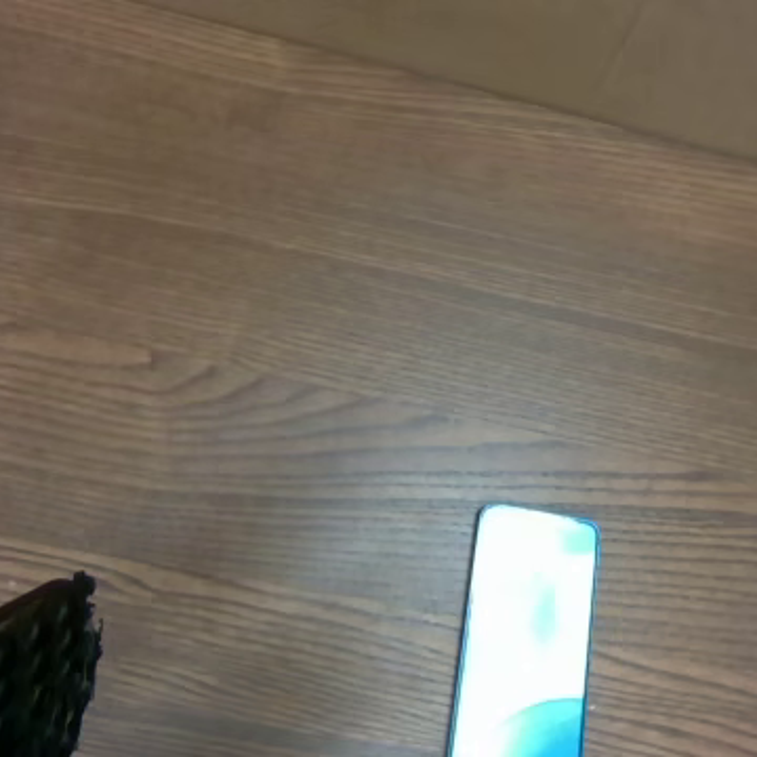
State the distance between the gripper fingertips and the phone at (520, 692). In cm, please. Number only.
33.2
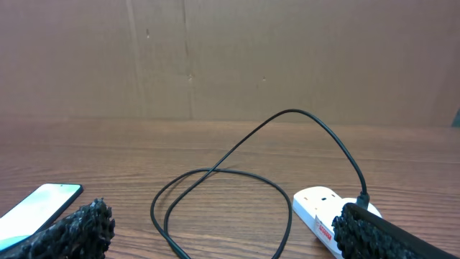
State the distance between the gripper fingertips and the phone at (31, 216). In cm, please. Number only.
38.0
